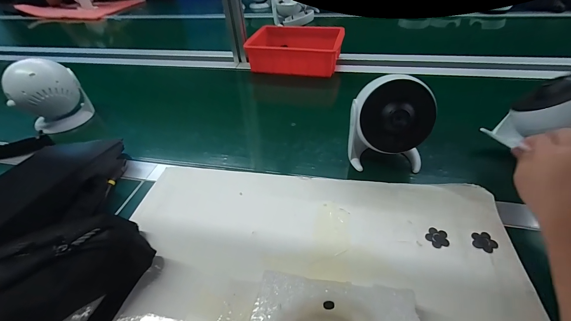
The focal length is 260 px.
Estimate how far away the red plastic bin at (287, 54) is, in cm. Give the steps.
Endpoints: (243, 47), (340, 50)
True span ≈ 26.9 cm
Span in the image = √((340 - 243)² + (50 - 47)²) = 97 px
Depth = focal length × true span / span in the image = 260 × 26.9 / 97 = 72.1 cm
